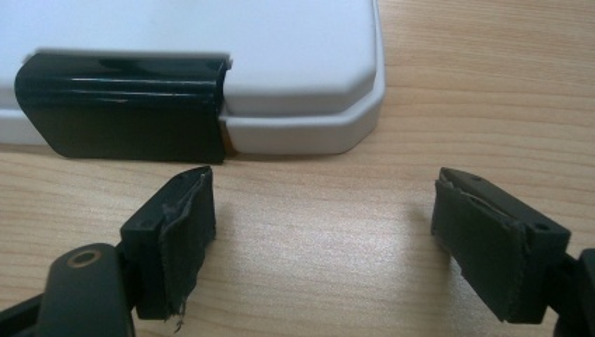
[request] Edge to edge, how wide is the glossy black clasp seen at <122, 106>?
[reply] about 4.0cm
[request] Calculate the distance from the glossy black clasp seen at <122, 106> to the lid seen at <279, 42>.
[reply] about 5.8cm
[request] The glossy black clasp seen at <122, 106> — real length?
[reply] about 6.8cm
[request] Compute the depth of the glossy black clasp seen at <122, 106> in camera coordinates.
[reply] about 10.2cm
